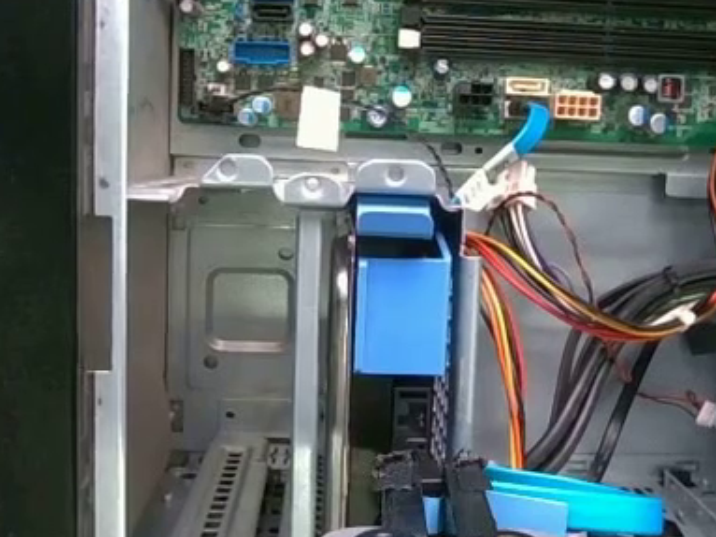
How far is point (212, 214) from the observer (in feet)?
1.064

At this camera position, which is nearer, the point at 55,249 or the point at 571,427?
the point at 55,249

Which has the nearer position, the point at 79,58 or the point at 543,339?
the point at 79,58

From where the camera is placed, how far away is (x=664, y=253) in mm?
331

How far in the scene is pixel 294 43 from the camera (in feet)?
0.976

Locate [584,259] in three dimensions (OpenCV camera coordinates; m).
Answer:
(0.102, -0.004, 0.330)

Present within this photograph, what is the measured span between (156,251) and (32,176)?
6.14 inches

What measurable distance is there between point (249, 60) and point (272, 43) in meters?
0.011

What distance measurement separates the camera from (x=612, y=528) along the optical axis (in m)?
0.175

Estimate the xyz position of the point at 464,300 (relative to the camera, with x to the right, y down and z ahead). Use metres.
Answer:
(0.026, 0.008, 0.180)

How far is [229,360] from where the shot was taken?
0.333 meters

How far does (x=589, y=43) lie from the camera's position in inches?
11.75

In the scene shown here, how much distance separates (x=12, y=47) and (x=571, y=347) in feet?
0.727

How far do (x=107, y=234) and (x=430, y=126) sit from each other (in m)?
0.178

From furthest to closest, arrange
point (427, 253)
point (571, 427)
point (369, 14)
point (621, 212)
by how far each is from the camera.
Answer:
point (621, 212), point (369, 14), point (571, 427), point (427, 253)

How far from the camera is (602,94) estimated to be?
0.994ft

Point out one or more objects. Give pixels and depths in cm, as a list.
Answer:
- disk (400, 307): 17.0 cm

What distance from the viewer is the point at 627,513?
17.6cm
